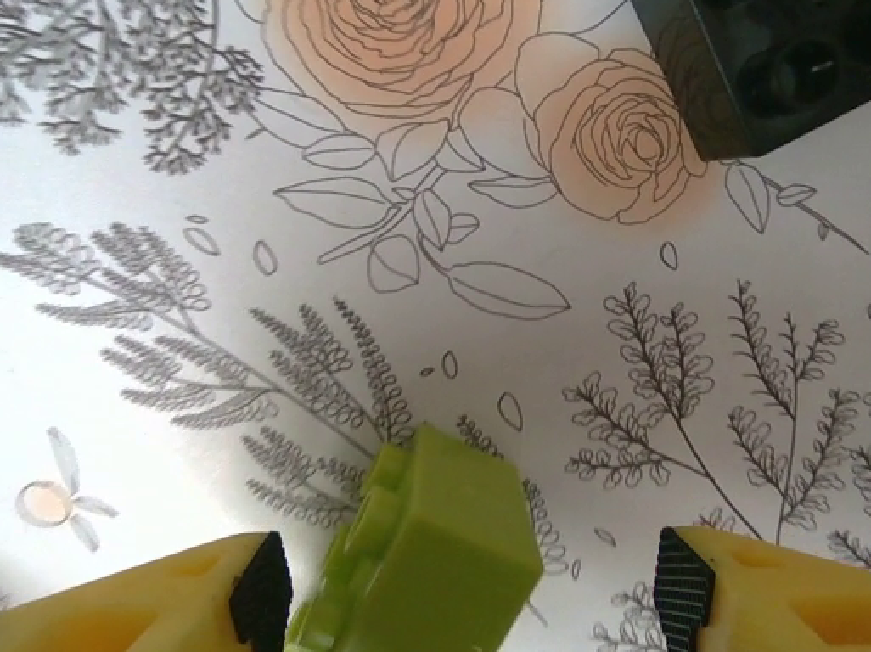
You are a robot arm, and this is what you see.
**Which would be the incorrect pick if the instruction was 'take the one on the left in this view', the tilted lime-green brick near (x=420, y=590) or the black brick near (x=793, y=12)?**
The black brick.

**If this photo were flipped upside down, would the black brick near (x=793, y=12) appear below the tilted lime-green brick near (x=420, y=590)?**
Yes.

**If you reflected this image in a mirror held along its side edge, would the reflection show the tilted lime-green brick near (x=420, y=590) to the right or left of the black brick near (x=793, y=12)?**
Right.

